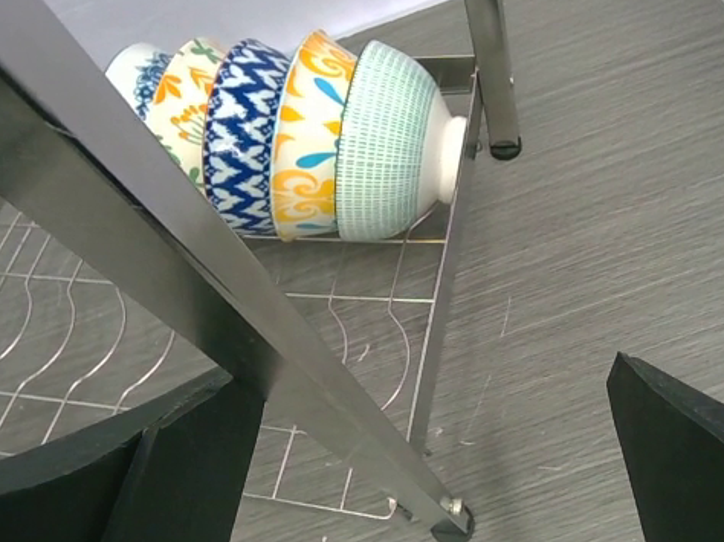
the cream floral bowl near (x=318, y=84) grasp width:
3.0cm
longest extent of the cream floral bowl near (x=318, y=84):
11.1cm
